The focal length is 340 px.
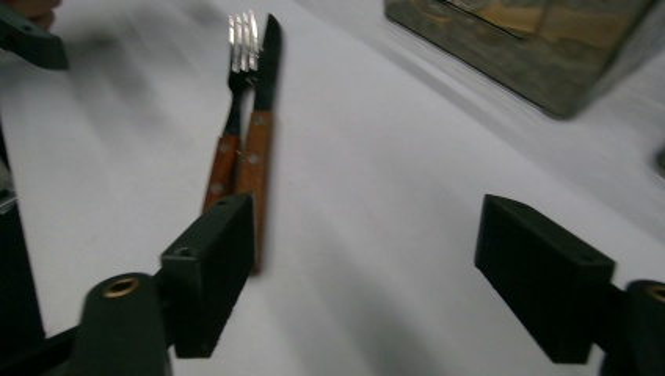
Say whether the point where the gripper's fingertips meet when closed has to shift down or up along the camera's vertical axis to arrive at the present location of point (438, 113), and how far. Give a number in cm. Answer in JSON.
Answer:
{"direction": "up", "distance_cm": 4.9}

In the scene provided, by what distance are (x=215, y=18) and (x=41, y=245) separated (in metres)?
0.208

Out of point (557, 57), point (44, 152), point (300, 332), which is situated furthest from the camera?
point (44, 152)

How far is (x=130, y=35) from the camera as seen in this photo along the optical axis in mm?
284

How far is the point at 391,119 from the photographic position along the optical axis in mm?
196

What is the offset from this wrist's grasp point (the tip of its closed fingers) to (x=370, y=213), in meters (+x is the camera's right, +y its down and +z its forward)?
(0.010, 0.006, 0.054)

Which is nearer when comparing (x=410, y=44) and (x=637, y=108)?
(x=637, y=108)

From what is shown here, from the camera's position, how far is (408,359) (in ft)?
0.429

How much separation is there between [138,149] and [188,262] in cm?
17.8

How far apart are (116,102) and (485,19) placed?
242 millimetres

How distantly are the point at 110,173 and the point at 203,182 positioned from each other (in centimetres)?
6.2

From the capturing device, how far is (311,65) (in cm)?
23.2

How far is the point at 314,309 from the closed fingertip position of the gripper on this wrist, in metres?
0.058

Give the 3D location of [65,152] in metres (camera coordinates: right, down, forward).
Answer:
(-0.171, -0.023, 0.217)

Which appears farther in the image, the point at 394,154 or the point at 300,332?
the point at 394,154

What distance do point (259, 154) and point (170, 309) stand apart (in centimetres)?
12.4

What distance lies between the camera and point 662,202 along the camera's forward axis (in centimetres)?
15.1

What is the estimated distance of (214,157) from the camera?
18.6cm

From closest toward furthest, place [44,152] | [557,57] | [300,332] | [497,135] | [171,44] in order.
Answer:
[300,332] < [557,57] < [497,135] < [44,152] < [171,44]

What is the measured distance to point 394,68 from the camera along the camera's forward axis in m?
0.219

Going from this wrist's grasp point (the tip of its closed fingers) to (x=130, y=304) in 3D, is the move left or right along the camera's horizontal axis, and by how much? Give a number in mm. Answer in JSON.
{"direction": "left", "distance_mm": 43}

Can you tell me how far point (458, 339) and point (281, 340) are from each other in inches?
2.79

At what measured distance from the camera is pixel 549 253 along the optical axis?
0.071 metres

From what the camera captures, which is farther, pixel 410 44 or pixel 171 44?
pixel 171 44

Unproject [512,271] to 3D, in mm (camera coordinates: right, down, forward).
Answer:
(44, 21, 84)

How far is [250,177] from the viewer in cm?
17.5

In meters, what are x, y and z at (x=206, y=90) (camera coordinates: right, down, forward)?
(-0.086, -0.067, 0.233)
